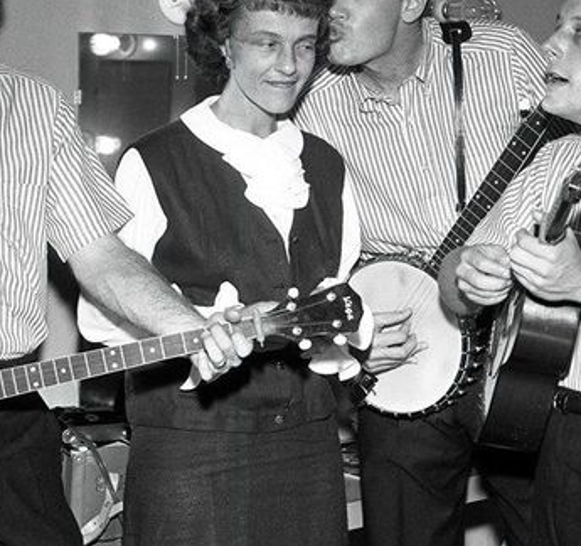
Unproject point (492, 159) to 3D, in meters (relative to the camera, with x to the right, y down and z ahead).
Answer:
(0.43, -0.24, 3.68)

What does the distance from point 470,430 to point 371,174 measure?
60 cm

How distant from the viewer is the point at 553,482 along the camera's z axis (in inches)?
122

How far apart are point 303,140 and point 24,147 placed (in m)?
0.55

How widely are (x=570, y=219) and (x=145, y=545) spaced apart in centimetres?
97

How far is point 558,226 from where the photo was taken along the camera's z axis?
2874 millimetres

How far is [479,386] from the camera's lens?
3438 millimetres

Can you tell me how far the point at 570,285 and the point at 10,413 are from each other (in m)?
1.00

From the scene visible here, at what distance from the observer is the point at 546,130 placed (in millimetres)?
3551

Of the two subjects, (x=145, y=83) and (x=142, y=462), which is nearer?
(x=142, y=462)

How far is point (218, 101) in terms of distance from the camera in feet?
10.8

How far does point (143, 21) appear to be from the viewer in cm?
386

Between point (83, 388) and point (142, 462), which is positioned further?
point (83, 388)

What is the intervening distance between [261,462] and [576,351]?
603 mm

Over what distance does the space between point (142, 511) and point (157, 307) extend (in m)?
0.41

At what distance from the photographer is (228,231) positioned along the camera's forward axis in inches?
125

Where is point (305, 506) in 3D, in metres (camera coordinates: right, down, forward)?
(0.03, 0.44, 3.23)

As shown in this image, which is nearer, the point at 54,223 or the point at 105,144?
the point at 54,223

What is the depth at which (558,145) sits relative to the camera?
3321mm

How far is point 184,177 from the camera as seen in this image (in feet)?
10.5

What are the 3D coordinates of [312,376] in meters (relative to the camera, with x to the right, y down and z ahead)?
(0.04, 0.19, 3.21)
